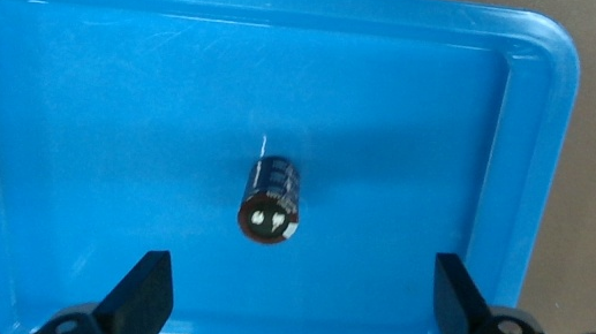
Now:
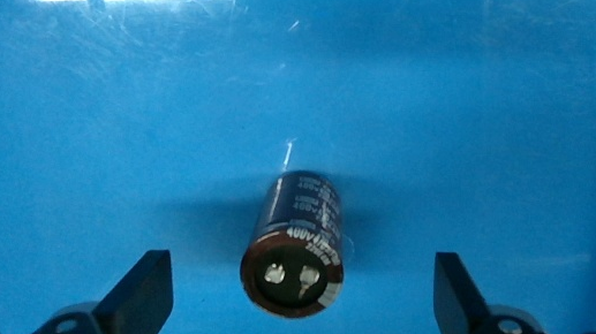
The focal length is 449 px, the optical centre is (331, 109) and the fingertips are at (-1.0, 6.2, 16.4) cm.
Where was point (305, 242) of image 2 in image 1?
[276, 200]
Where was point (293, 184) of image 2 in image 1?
[269, 165]
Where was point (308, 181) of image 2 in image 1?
[278, 163]
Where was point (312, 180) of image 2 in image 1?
[281, 162]
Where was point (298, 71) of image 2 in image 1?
[274, 93]
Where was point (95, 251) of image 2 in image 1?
[129, 208]
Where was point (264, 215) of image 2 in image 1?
[251, 183]
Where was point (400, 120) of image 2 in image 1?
[340, 125]
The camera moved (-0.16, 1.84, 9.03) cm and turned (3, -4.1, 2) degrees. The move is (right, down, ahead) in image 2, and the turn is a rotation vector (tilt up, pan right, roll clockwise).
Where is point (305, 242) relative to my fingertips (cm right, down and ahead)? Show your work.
Same point in image 1: (276, 200)
Lens distortion: small
With the camera's turn undone = (276, 200) rotated by (-3, 4.1, -2) degrees = (312, 225)
Disparity in y = 225 − 242 = -17 px
Pixels from centre = 225 − 109 = 116 px
Depth = (focal length × move down − pixels from centre × move ahead) ÷ disparity = (449 × 1.84 − 116 × 9.03) ÷ (-17) = (826.16 − 1047.48) ÷ (-17) = -221.32 ÷ (-17) = 13.0 cm
Right of the camera = (x − centre x) × depth ÷ focal length = (305 − 331) × 13.0 ÷ 449 = -0.8 cm
Down from the camera = (y − centre y) × depth ÷ focal length = (242 − 109) × 13.0 ÷ 449 = 3.9 cm
From the fingertips = (right, down, depth) − fingertips = (-0.8, 3.9, 13.0) − (-1.0, 6.2, 16.4) = (0.2, -2.3, -3.4) cm
Would closing now pinch that exact spot? no
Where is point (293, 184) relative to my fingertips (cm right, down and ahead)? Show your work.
Same point in image 1: (269, 165)
Lens distortion: small
With the camera's turn undone = (269, 165) rotated by (-3, 4.1, -2) degrees = (304, 190)
Disparity in x = 304 − 293 = 11 px
Pixels from centre = 304 − 331 = -27 px
Depth = (focal length × move right − pixels from centre × move ahead) ÷ disparity = (449 × (-0.16) − (-27) × 9.03) ÷ 11 = (-71.84 − (-243.81)) ÷ 11 = 171.97 ÷ 11 = 15.6 cm
Right of the camera = (x − centre x) × depth ÷ focal length = (293 − 331) × 15.6 ÷ 449 = -1.3 cm
Down from the camera = (y − centre y) × depth ÷ focal length = (184 − 109) × 15.6 ÷ 449 = 2.6 cm
From the fingertips = (right, down, depth) − fingertips = (-1.3, 2.6, 15.6) − (-1.0, 6.2, 16.4) = (-0.3, -3.6, -0.8) cm
Would closing now pinch that exact spot? no
